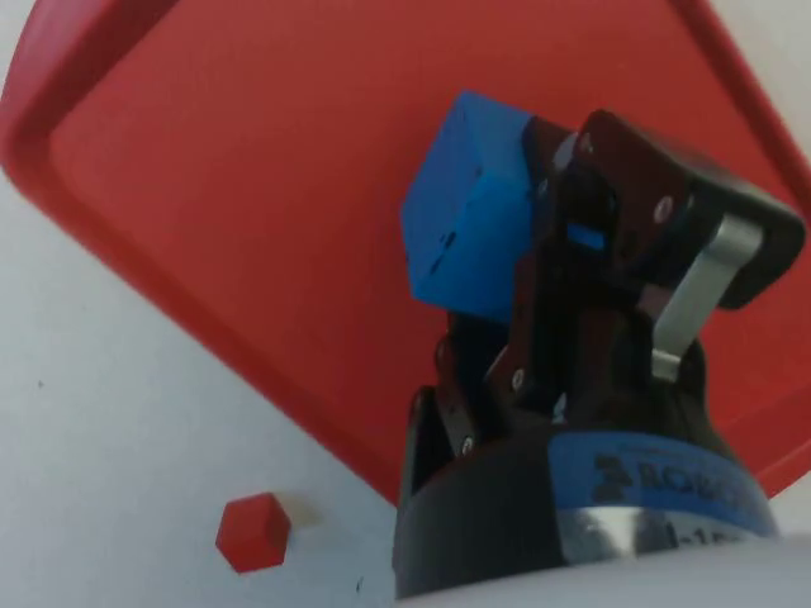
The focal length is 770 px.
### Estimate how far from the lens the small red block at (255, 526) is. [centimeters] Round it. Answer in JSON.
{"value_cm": 42}

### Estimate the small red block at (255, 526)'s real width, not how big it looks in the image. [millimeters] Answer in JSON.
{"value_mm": 42}

